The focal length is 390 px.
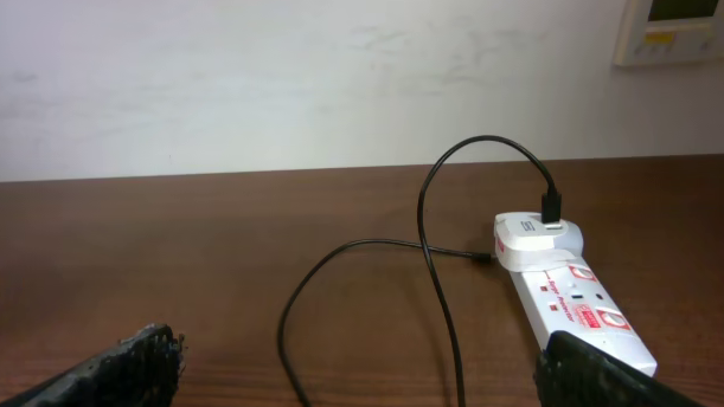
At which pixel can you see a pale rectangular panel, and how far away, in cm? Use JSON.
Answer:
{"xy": [686, 24], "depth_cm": 51.1}

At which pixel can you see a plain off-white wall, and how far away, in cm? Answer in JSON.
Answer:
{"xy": [283, 77], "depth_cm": 57.1}

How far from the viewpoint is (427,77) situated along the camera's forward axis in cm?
56.4

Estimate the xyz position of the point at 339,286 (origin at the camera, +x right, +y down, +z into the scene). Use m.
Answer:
(-0.022, 0.082, 0.377)

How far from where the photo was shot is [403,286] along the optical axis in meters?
0.372

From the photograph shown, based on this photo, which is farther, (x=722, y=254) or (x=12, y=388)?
(x=722, y=254)

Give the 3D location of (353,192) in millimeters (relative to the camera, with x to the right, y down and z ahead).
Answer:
(-12, -16, 554)

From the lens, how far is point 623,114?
1.892 feet

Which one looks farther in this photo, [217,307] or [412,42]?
[412,42]

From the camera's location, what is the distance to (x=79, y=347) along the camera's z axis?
0.329 m

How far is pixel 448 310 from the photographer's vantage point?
0.336 m

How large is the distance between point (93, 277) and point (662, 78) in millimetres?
787

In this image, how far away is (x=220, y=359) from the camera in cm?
30.8

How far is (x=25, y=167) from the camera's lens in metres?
0.658

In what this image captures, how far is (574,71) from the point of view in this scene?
55.2 centimetres

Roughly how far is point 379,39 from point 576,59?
0.924 feet

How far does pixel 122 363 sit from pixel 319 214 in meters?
0.431

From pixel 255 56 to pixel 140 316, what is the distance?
0.382 metres

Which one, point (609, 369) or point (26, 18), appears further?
point (26, 18)
